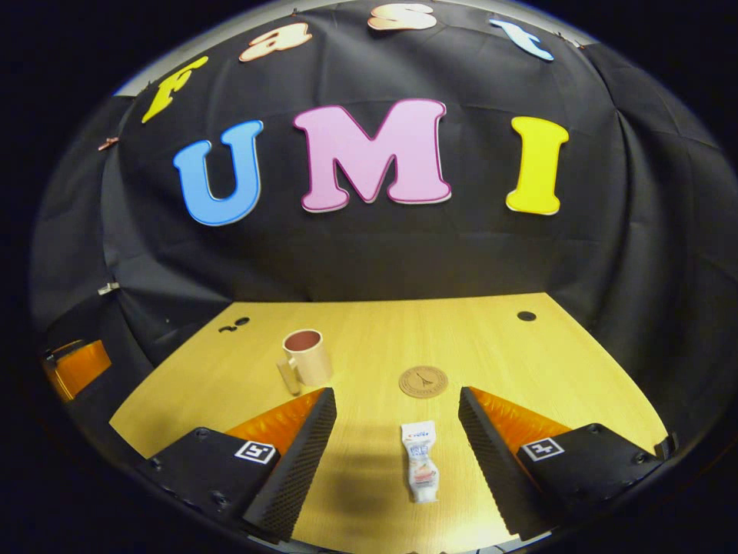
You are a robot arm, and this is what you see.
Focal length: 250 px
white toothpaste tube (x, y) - 421,471
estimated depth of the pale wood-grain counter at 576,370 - 0.314m
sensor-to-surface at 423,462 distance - 0.235m
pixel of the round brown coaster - 423,381
